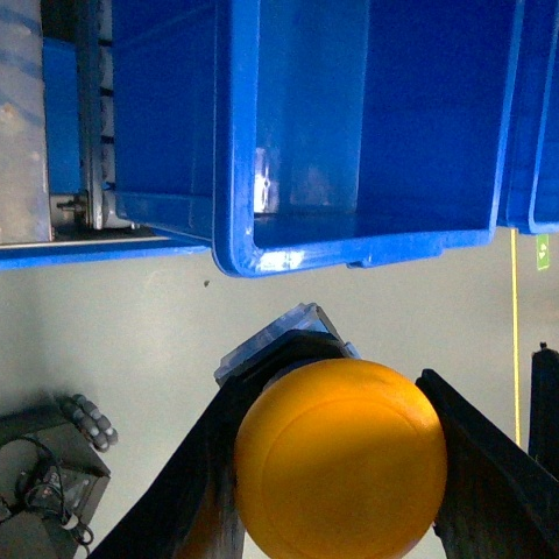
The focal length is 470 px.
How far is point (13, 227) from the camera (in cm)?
30.1
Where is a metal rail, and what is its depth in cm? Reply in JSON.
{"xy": [12, 117], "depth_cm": 29.0}
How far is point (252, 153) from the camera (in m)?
0.25
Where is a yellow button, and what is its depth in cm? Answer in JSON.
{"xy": [340, 458], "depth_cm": 7.3}
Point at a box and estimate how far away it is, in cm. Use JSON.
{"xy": [362, 247], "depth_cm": 33.7}
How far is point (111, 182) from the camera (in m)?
0.39
